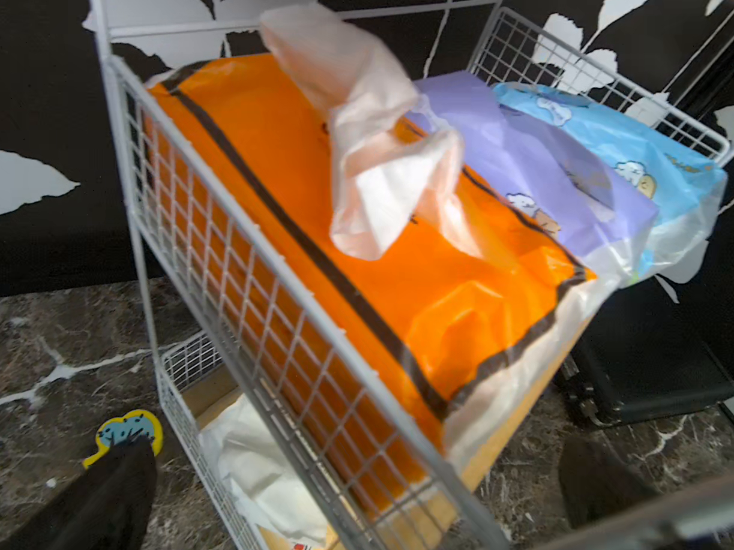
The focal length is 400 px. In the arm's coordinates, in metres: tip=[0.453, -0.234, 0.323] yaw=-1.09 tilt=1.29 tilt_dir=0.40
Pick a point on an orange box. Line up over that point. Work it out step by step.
Orange box: pixel (360, 286)
Where the gripper would land: below the picture
Gap right in the picture ≈ -0.005 m
Gap up in the picture ≈ 0.035 m
Picture right, in the arm's axes = (cos(yaw), sin(yaw)) = (cos(-1.09), sin(-1.09)) = (0.462, -0.887)
Picture up, in the arm's axes = (-sin(yaw), cos(yaw)) = (0.887, 0.462)
Move = gap right * picture right + gap up * picture up = -0.005 * (0.462, -0.887) + 0.035 * (0.887, 0.462) = (0.029, 0.021) m
Target = tip + move = (0.453, -0.234) + (0.029, 0.021) = (0.482, -0.213) m
Distance to move = sqrt(0.029^2 + 0.021^2) = 0.036 m
Lined up before moving (within 0.02 m)? 0.036 >= 0.02, so no
